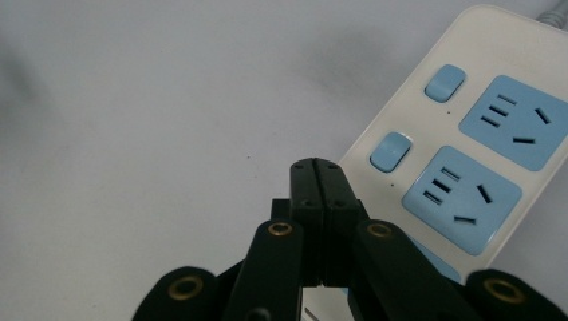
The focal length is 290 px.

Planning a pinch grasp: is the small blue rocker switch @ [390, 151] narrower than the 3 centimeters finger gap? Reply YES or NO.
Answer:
YES
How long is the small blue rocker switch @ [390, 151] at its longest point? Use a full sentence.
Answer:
Taking its longest dimension, the small blue rocker switch @ [390, 151] measures about 1.8 centimeters.
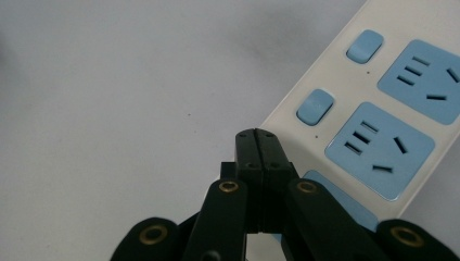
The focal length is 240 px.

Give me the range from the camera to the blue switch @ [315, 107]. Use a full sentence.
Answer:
The distance between the lens and the blue switch @ [315, 107] is 11.5 centimeters.
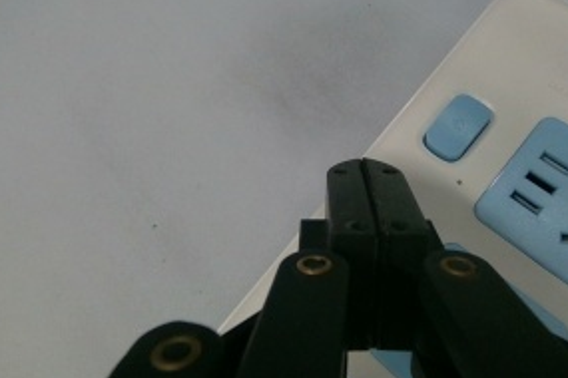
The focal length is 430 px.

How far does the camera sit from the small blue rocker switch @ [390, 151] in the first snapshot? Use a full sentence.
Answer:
Relative to the camera, the small blue rocker switch @ [390, 151] in the first snapshot sits at a depth of 12.9 centimeters.
